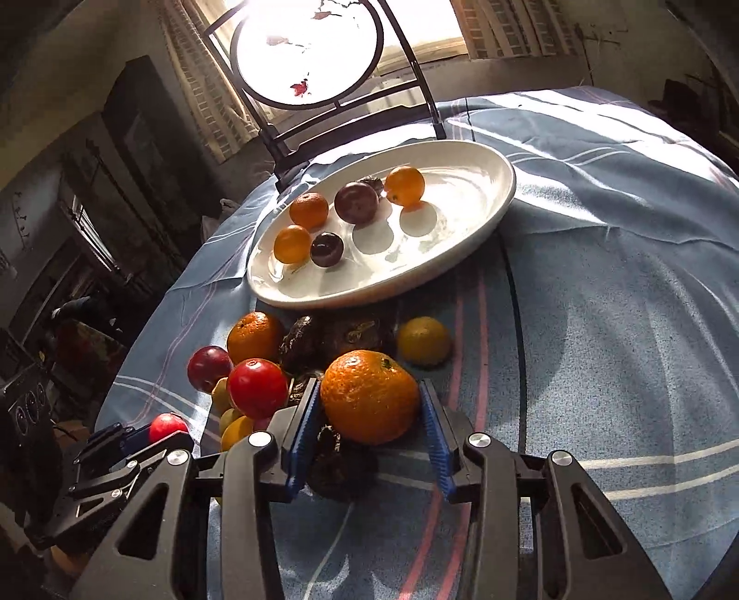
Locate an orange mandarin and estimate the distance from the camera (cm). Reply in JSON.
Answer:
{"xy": [369, 397], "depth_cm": 10.6}

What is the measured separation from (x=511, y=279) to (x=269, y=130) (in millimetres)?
597

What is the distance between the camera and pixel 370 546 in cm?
9.1

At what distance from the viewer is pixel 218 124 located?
94.7 centimetres

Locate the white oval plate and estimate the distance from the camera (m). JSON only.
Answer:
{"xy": [369, 295], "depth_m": 0.156}

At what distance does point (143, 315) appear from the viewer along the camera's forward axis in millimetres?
2371

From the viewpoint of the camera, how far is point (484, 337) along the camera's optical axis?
0.144 m

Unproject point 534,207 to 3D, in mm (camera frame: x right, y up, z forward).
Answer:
(131, 86, 191)

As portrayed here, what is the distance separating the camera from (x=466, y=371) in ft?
0.443

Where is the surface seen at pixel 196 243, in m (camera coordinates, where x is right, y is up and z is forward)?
(-1.214, 0.491, 1.651)

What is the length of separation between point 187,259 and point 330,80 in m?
1.917

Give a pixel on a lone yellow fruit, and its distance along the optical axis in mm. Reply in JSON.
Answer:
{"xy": [424, 342], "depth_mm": 134}

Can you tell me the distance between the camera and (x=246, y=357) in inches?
6.84

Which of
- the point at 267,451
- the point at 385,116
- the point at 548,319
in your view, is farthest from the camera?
the point at 385,116

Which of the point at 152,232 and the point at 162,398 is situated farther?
the point at 152,232

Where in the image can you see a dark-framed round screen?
(309, 59)

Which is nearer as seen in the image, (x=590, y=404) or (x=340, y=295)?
(x=590, y=404)

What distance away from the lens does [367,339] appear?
0.151 metres

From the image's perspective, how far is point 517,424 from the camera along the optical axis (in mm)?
106

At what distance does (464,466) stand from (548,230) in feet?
0.572

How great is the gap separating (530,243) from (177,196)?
190.3cm
